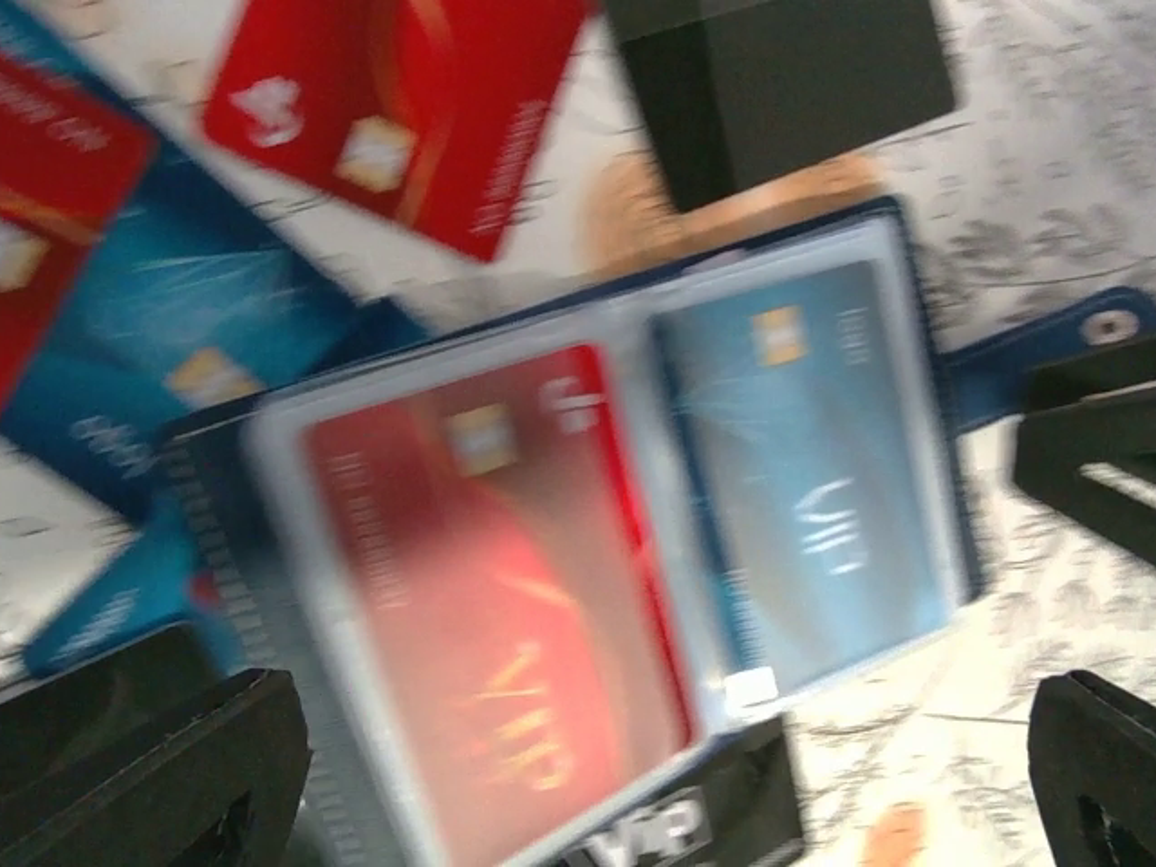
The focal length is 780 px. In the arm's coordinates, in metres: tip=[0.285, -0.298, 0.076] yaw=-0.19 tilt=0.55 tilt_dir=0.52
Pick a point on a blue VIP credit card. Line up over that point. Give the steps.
Blue VIP credit card: at (783, 371)
Spot straight below the gripper: (550, 601)
Gap right in the image ≈ 0.051 m
Gap up in the image ≈ 0.040 m
Image right, in the arm's axes = (cos(yaw), sin(yaw)) = (cos(-0.19), sin(-0.19)) = (0.982, -0.189)
Image up, in the arm's axes = (-sin(yaw), cos(yaw)) = (0.189, 0.982)
Move = gap right × image right + gap up × image up = 0.051 × (0.982, -0.189) + 0.040 × (0.189, 0.982) = (0.058, 0.030) m
New position = tip + move = (0.285, -0.298) + (0.058, 0.030) = (0.343, -0.268) m
Length of the move = √(0.058² + 0.030²) = 0.065 m
Lined up before moving (within 0.02 m)? 0.065 ≥ 0.02, so no
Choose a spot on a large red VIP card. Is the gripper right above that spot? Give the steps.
Large red VIP card: at (474, 483)
Spot straight below the gripper: (550, 601)
Gap right in the image ≈ -0.013 m
Gap up in the image ≈ 0.023 m
Image right, in the arm's axes = (cos(yaw), sin(yaw)) = (cos(-0.19), sin(-0.19)) = (0.982, -0.189)
Image up, in the arm's axes = (-sin(yaw), cos(yaw)) = (0.189, 0.982)
Move = gap right × image right + gap up × image up = -0.013 × (0.982, -0.189) + 0.023 × (0.189, 0.982) = (-0.008, 0.025) m
New position = tip + move = (0.285, -0.298) + (-0.008, 0.025) = (0.277, -0.273) m
Length of the move = √((-0.008)² + 0.025²) = 0.026 m
Lined up (within 0.02 m)? 0.026 ≥ 0.02, so no
